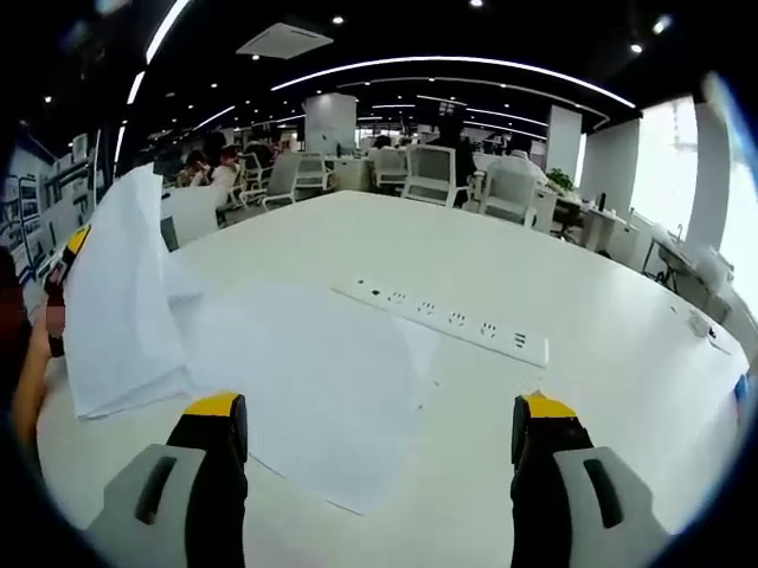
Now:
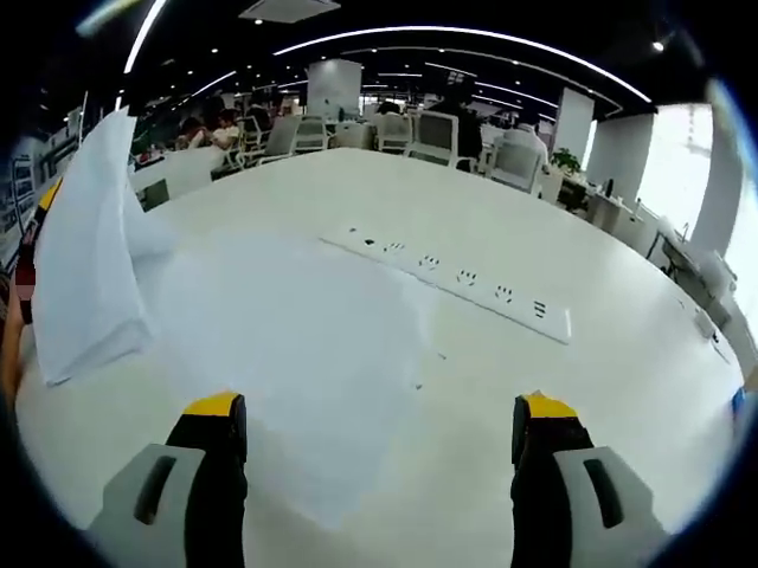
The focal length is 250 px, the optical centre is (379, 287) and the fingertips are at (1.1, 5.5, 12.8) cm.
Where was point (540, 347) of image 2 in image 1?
[520, 372]
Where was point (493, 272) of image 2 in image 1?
[482, 312]
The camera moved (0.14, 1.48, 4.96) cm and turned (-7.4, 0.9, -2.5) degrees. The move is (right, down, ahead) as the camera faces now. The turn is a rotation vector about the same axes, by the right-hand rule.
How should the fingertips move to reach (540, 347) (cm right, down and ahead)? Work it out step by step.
In image 1: (520, 372)
Lens distortion: too large to triangulate
Depth ≈ 17.9 cm
Right of the camera ≈ 13.9 cm
Down from the camera ≈ 5.2 cm
Offset = (right, down, depth) − fingertips = (13.9, 5.2, 17.9) − (1.1, 5.5, 12.8) = (12.8, -0.3, 5.1) cm
Between the fingers? no
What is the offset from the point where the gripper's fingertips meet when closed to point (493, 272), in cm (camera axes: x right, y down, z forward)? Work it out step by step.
In image 1: (482, 312)
Lens distortion: small
Without the rotation = (482, 312) rotated by (7.4, -0.9, 2.5) degrees = (476, 284)
Shift in x = 476 − 493 = -17 px
Pixels from centre = 476 − 379 = 97 px
Depth = (focal length × move right − pixels from centre × move ahead) / shift = (250 × 0.14 − 97 × 4.96) / (-17) = (35 − 481.12) / (-17) = -446.12 / (-17) = 26.2 cm
Right of the camera ≈ 12.9 cm
Down from the camera ≈ -1.7 cm
Offset = (right, down, depth) − fingertips = (12.9, -1.7, 26.2) − (1.1, 5.5, 12.8) = (11.8, -7.2, 13.4) cm
Between the fingers? no
